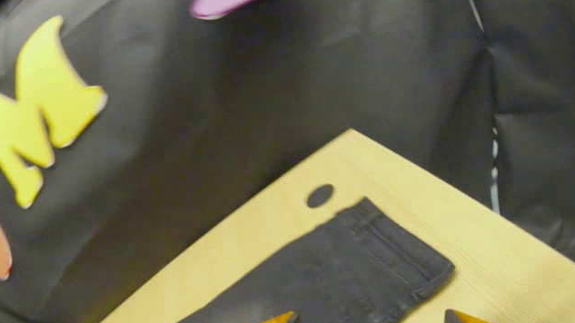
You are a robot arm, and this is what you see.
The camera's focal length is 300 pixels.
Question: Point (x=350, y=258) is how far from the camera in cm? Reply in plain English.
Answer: 31.4 cm.

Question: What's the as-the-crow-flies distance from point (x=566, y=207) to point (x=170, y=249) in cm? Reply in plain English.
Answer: Roughly 112.8 cm.

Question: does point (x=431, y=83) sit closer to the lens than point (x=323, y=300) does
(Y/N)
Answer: N

